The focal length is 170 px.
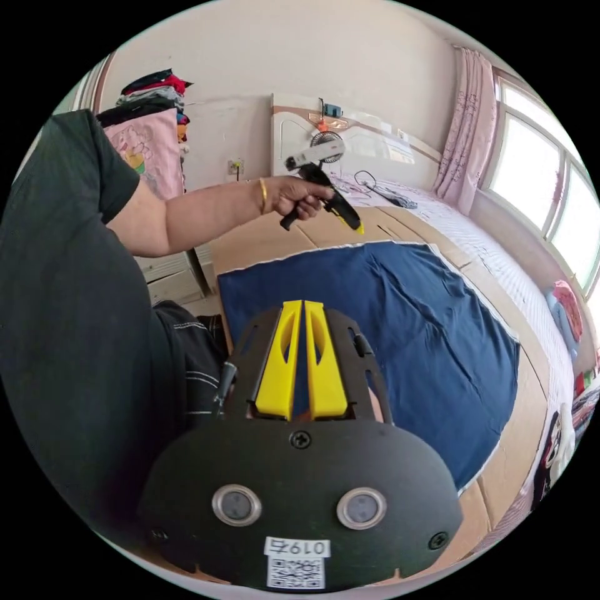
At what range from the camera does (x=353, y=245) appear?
611 millimetres

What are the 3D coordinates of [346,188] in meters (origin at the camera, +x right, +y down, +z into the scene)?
(0.381, -0.977, 1.255)

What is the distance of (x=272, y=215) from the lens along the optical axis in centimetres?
74.7

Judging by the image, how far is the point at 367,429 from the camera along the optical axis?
1.80 inches

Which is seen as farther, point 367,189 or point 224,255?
point 367,189

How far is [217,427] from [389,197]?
69.48 inches

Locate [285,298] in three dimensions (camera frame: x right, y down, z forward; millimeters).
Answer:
(-38, -16, 430)

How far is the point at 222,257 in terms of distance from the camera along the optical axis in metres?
0.537

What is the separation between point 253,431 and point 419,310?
1.708 ft

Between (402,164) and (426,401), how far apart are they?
271.2 centimetres

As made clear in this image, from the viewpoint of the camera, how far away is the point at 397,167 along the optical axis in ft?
5.488

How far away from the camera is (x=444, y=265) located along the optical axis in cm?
60.4

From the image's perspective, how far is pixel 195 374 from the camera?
0.917 feet

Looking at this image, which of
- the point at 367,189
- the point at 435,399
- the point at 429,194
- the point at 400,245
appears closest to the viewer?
the point at 435,399

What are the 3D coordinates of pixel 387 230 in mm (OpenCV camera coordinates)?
(438, -373, 777)

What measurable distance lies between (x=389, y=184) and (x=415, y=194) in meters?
0.380

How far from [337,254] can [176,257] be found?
1.164 m

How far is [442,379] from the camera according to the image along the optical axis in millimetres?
310

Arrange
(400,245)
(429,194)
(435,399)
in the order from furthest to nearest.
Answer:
(429,194)
(400,245)
(435,399)

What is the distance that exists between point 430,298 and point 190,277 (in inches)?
60.48

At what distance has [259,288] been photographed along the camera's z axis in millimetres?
446

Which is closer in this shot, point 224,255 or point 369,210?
point 224,255

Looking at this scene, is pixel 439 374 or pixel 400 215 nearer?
pixel 439 374
